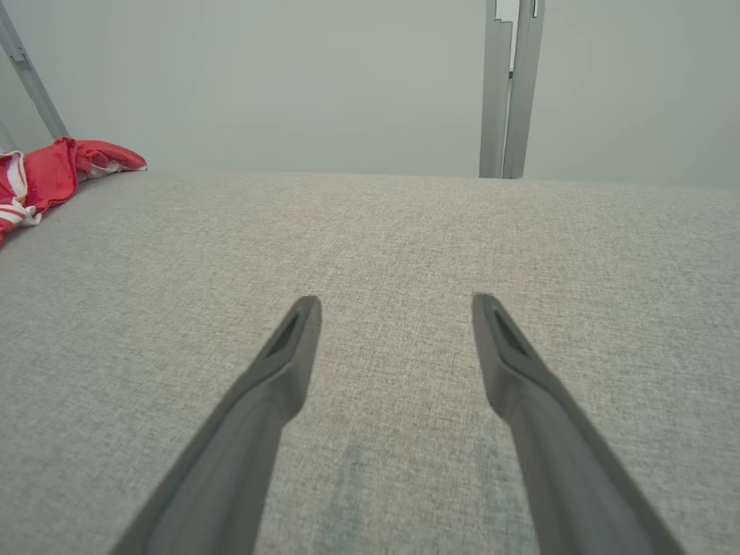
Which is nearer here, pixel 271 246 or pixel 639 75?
pixel 271 246

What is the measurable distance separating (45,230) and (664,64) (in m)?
0.696

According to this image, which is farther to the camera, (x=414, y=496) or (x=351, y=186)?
(x=351, y=186)

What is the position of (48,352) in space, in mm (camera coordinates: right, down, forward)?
(-174, 41, 204)

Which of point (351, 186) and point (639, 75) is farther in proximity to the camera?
point (639, 75)

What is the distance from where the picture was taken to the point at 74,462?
15.1 cm

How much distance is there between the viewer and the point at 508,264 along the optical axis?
0.212 m

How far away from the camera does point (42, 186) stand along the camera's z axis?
40.1 cm

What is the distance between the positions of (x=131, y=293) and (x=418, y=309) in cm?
17.8

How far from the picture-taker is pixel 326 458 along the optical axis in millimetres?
140

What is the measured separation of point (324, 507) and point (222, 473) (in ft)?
0.260

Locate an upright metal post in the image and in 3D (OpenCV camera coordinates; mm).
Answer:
[509, 85], at (194, -267, 515)

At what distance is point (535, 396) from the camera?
0.248ft

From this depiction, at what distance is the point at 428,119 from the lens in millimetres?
573

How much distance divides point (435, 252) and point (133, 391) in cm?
17.2

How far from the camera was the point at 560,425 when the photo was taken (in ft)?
0.225

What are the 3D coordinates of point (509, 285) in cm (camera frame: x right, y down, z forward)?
(7.3, 0.4, 19.8)

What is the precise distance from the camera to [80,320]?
0.221 metres

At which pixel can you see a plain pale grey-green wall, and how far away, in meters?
(274,76), 0.604 meters
